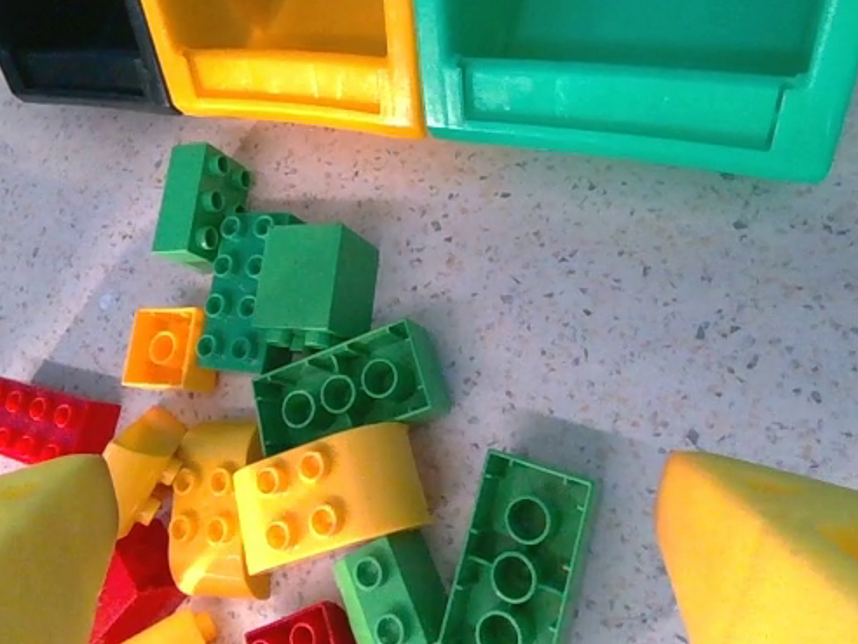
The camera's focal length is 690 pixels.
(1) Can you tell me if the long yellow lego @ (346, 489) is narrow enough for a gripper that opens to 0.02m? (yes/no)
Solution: No
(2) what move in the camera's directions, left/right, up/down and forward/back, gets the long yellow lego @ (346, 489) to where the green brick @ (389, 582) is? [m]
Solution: Right by 0.013m, down by 0.026m, back by 0.004m
